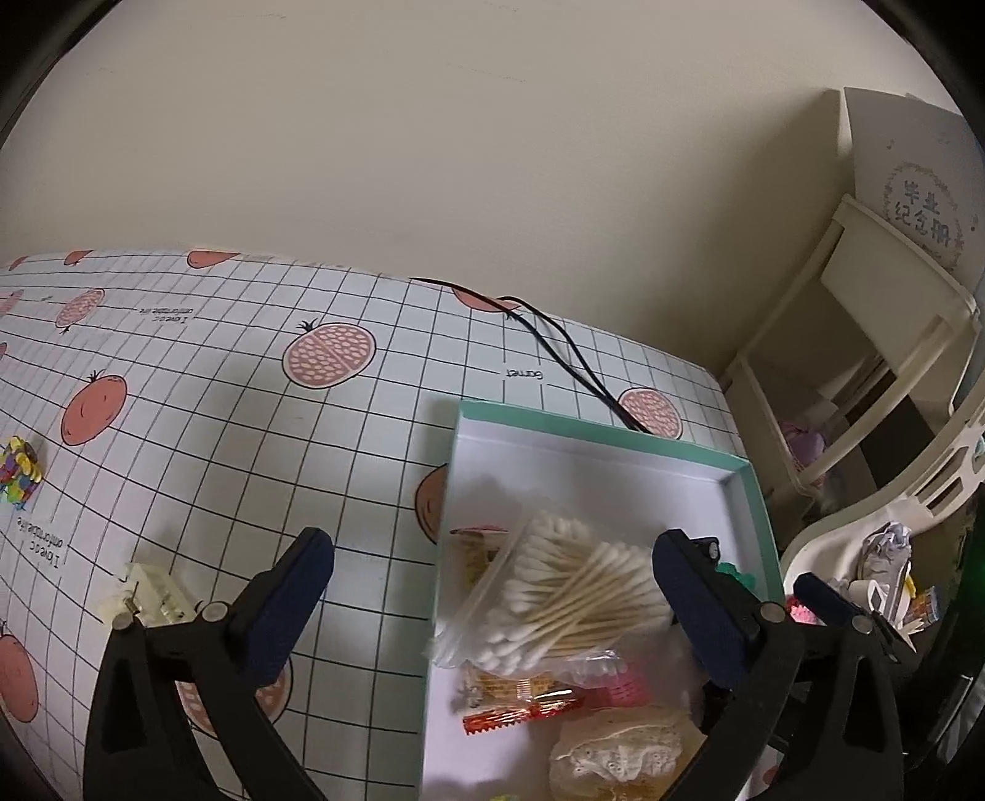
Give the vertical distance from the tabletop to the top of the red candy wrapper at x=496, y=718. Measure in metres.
0.021 m
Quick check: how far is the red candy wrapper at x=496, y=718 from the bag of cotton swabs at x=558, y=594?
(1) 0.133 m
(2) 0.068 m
2
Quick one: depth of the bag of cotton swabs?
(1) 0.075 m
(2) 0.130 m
2
